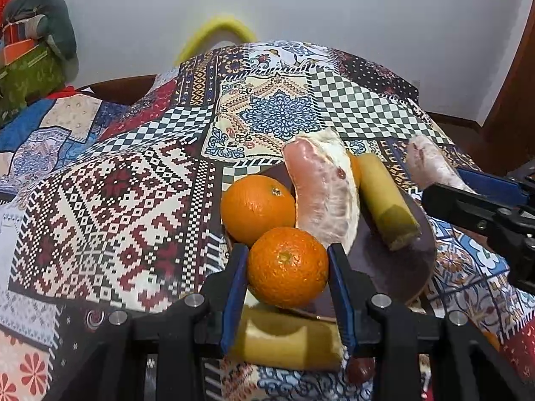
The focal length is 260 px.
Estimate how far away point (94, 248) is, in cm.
17.1
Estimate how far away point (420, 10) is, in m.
1.16
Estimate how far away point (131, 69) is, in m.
1.15
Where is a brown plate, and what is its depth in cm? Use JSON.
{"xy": [400, 274], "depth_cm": 19.8}
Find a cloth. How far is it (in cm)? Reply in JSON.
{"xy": [122, 226], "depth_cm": 19.3}
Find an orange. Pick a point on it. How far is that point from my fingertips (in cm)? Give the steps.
Where the fingertips would meet: pixel (289, 253), depth ≈ 13.1 cm
Orange: pixel (287, 266), depth ≈ 10.0 cm
Ahead = object depth - fingertip depth = 10.0 - 13.1 = -3.1 cm
Right of the fingertips ≈ 0.0 cm
Down from the fingertips ≈ -0.3 cm
Total distance = √(ahead² + right² + down²) = √((-3.1)² + 0.0² + (-0.3)²) = 3.1 cm
